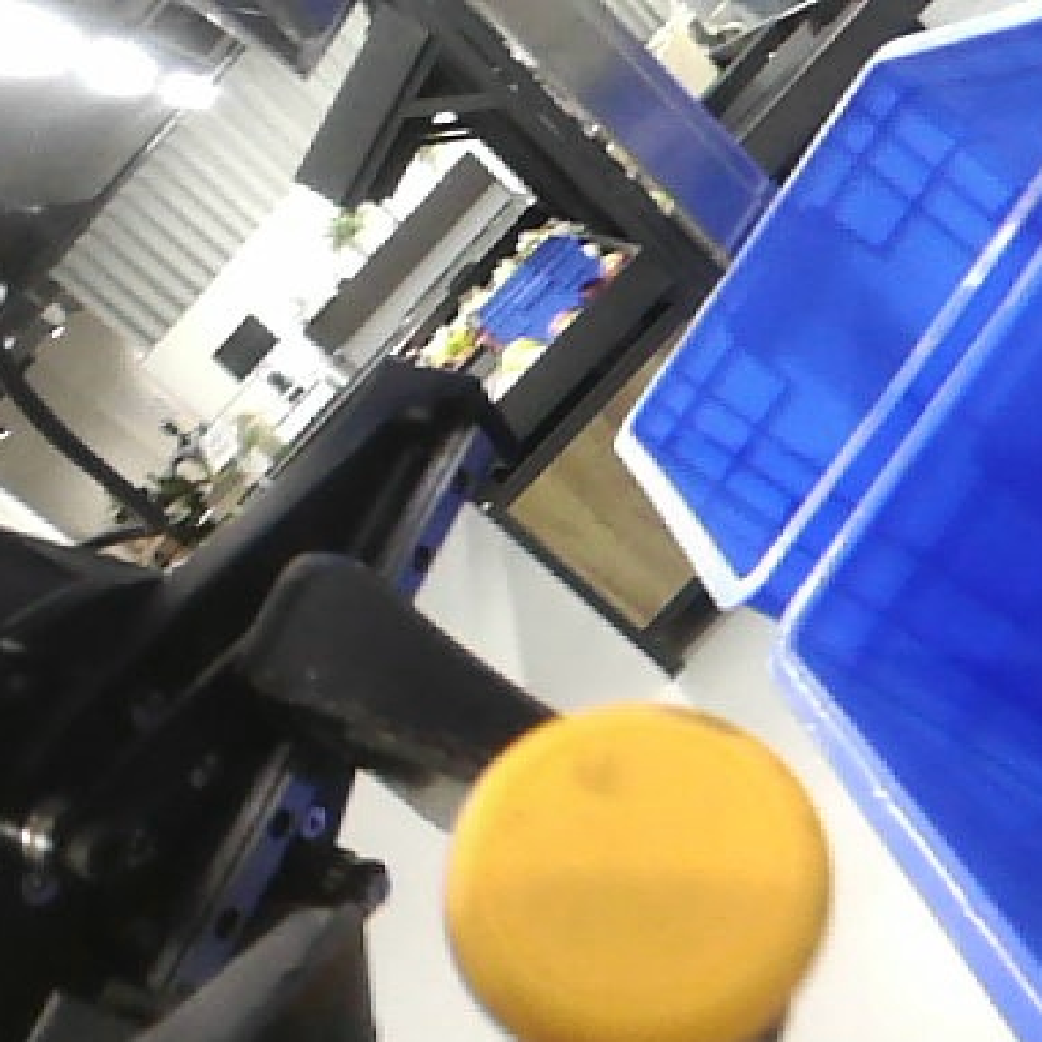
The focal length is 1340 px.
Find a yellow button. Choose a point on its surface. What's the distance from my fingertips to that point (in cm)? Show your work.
Where the fingertips would meet: pixel (752, 992), depth ≈ 11.7 cm
Yellow button: pixel (636, 879), depth ≈ 13.0 cm
Forward = object depth - fingertip depth = 13.0 - 11.7 = 1.3 cm
Right of the fingertips ≈ -1.1 cm
Down from the fingertips ≈ -0.7 cm
Straight-line distance = √(forward² + right² + down²) = √(1.3² + (-1.1)² + (-0.7)²) = 1.8 cm
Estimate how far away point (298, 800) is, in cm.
19.6
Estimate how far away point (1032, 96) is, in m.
0.76
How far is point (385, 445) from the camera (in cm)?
21.2
